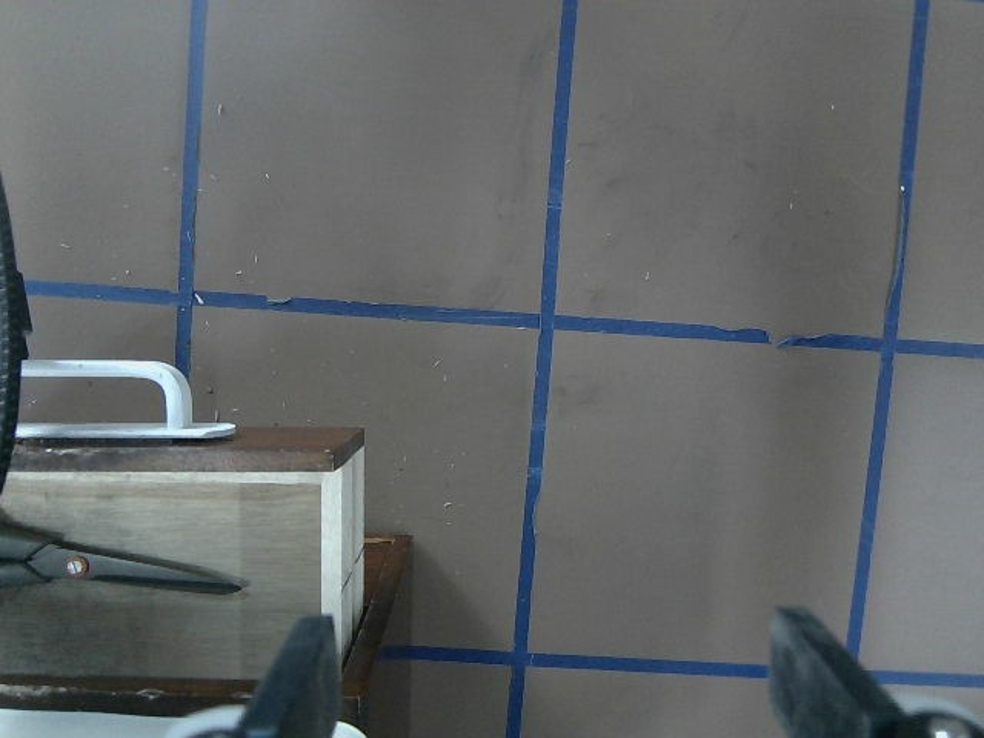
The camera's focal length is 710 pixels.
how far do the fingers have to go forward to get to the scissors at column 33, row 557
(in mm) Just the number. 154
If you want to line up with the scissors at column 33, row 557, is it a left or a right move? left
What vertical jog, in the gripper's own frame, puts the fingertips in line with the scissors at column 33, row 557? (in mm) down by 43
